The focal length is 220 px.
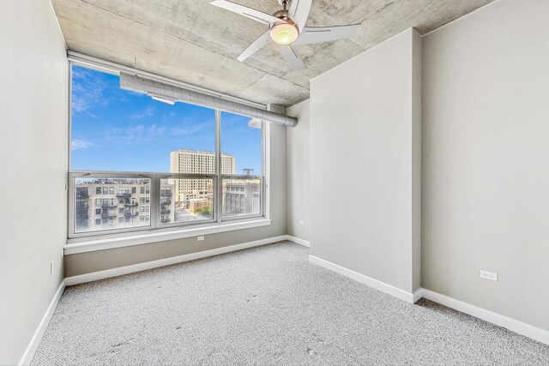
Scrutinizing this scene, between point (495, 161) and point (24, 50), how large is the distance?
165 inches

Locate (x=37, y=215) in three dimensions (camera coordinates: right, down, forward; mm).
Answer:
(-2072, 285, 1913)

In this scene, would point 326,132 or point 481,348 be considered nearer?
point 481,348

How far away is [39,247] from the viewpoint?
1.98m

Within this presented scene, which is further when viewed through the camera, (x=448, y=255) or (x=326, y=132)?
(x=326, y=132)

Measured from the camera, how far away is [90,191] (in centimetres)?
327

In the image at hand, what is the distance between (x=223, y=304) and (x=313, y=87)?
350 centimetres

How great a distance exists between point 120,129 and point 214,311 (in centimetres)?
312

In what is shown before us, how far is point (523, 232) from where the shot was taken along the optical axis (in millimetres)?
2014

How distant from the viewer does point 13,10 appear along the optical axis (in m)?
1.49

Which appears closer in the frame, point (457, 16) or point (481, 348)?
point (481, 348)

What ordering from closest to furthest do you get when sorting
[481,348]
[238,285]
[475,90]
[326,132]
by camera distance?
1. [481,348]
2. [475,90]
3. [238,285]
4. [326,132]

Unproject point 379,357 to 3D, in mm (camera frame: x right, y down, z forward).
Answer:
(834, 1388, 1737)

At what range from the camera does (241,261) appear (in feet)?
12.4

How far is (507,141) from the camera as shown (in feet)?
6.88

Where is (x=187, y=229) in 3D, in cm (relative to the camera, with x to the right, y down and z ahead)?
(-157, 84, 396)

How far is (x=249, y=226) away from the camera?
4551 millimetres

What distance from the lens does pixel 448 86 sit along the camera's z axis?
2455 millimetres

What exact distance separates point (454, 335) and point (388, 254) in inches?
36.3

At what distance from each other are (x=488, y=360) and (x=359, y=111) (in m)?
2.79

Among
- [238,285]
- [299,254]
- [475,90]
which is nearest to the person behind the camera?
[475,90]

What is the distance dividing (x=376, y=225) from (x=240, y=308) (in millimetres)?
1946

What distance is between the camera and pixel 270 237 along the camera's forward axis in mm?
4949
